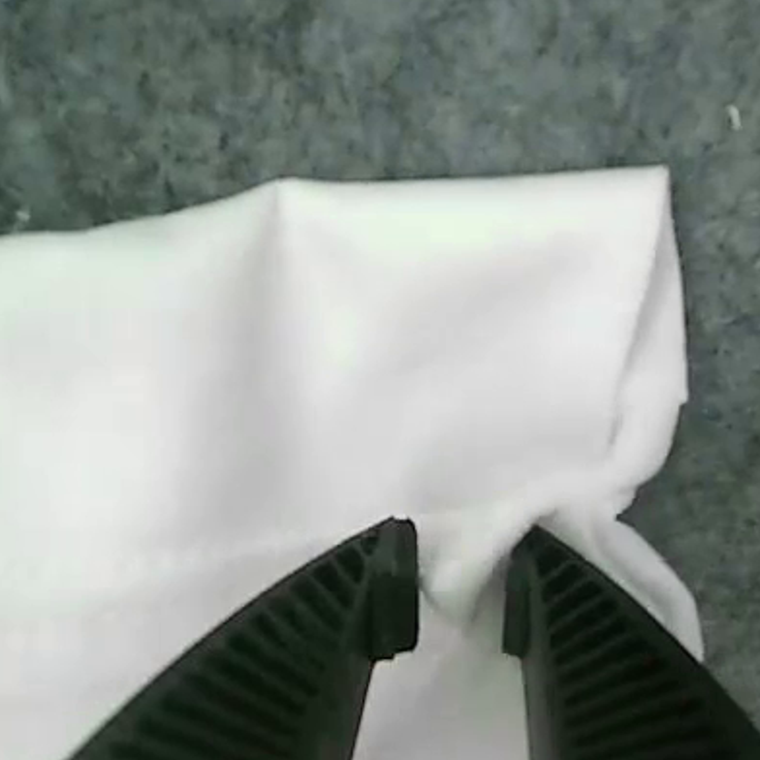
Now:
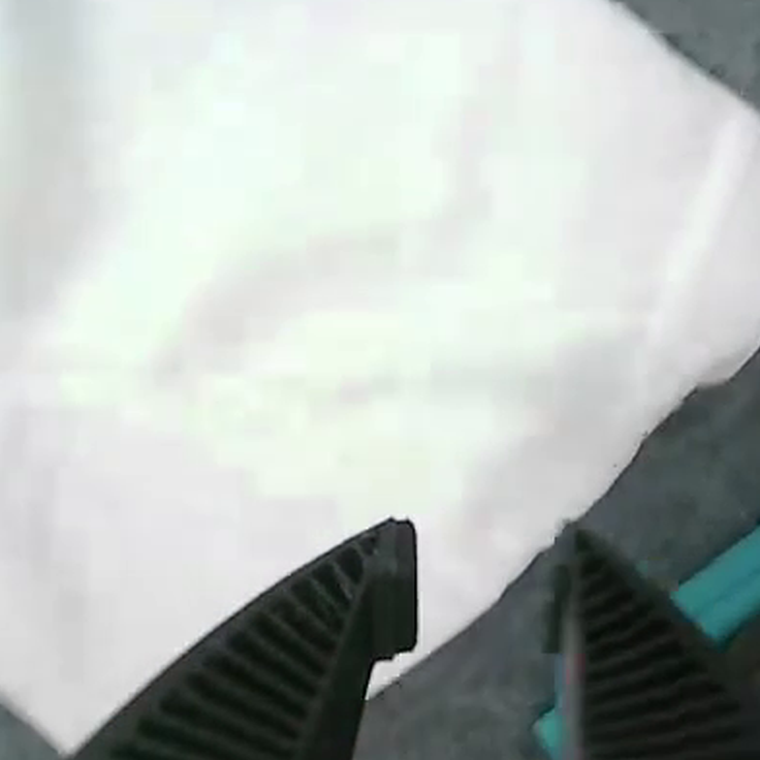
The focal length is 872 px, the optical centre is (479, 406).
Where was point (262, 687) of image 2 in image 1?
on the gripper
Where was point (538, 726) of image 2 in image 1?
out of view
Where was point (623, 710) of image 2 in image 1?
on the gripper
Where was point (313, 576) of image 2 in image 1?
on the gripper
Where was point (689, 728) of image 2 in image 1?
on the gripper
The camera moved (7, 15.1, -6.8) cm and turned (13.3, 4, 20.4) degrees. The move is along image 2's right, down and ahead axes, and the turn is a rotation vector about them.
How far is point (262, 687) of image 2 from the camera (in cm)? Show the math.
Match in image 1: it moves with the camera, so can't triangulate
Estimated depth ≈ 9.6 cm
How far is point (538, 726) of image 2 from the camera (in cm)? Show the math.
Match in image 1: out of view, so can't triangulate
Estimated depth ≈ 23.9 cm
